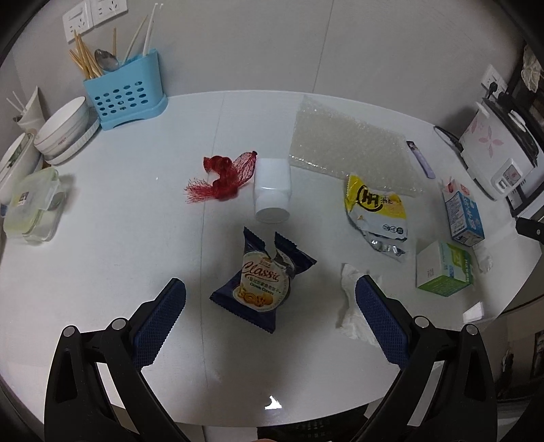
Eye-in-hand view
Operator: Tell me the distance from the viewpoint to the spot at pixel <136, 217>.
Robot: 0.229 m
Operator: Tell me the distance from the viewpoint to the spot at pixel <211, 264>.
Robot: 0.212 m
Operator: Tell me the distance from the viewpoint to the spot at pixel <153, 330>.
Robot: 0.068 m
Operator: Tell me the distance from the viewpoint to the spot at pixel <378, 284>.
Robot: 0.214 m
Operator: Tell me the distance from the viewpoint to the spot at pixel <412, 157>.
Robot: 0.337 m
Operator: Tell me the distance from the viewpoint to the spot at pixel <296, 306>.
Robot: 0.198 m
